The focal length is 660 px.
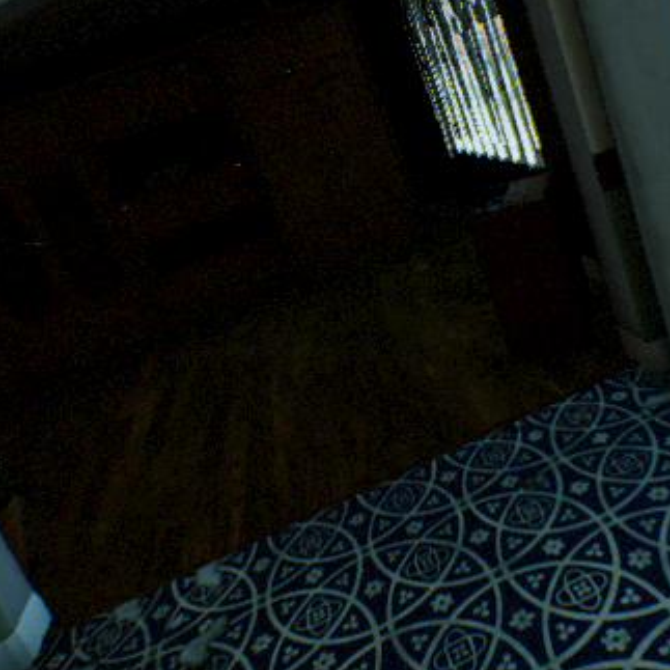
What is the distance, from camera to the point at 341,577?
2.85 meters

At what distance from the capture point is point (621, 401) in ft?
9.98

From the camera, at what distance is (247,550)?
10.7 feet

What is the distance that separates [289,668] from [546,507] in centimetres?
108

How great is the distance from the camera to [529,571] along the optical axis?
2436mm

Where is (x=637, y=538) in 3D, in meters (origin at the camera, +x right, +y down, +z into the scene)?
(1.07, 0.69, 2.34)

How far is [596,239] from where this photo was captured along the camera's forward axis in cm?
311

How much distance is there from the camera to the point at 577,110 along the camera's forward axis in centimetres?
270

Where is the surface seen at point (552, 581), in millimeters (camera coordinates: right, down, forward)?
(762, 816, 2352)

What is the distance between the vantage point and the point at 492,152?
5.62m

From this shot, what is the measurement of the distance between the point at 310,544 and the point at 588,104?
2.27m

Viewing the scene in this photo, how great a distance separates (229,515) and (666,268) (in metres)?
2.42

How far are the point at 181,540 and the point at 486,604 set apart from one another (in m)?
1.72

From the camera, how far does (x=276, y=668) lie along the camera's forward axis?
2.58 metres

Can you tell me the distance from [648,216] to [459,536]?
5.07ft

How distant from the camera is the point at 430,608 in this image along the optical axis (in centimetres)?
250

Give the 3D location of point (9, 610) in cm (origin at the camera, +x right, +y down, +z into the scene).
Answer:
(-130, 108, 319)
